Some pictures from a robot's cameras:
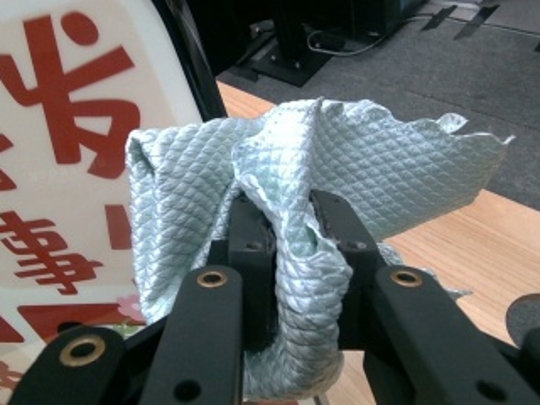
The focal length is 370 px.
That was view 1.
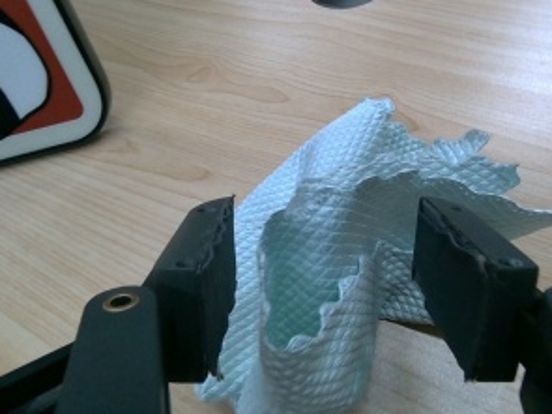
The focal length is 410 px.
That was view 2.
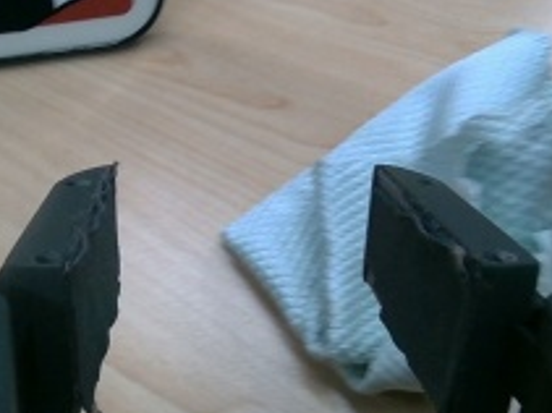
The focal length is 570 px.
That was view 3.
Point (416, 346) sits 3.5 inches from the camera.
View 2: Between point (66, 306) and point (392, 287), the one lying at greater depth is point (66, 306).
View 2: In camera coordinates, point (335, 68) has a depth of 8.6 inches.
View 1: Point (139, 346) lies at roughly 2.6 inches from the camera.
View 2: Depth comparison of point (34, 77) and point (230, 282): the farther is point (34, 77).
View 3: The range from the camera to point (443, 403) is 3.3 inches.
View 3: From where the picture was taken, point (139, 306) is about 6.7 inches away.
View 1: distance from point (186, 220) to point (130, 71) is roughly 2.2 inches
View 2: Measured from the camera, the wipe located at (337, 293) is 4.2 inches away.
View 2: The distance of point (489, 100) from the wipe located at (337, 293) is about 5.5 inches.
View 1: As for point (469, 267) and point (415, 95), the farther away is point (415, 95).
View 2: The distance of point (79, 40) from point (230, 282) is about 6.0 inches.
